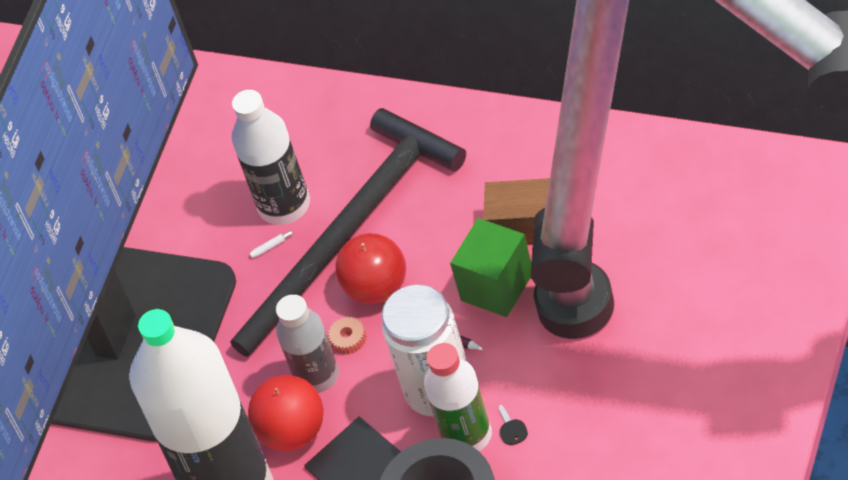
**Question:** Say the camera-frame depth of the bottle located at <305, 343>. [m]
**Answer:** 2.85 meters.

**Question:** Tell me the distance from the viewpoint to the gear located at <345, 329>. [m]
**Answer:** 2.95 meters.

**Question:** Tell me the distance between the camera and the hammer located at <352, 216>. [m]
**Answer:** 3.01 meters.

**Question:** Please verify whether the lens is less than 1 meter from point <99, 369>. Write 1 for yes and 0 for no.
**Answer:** 0

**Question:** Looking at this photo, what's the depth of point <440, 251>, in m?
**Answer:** 3.00 meters.

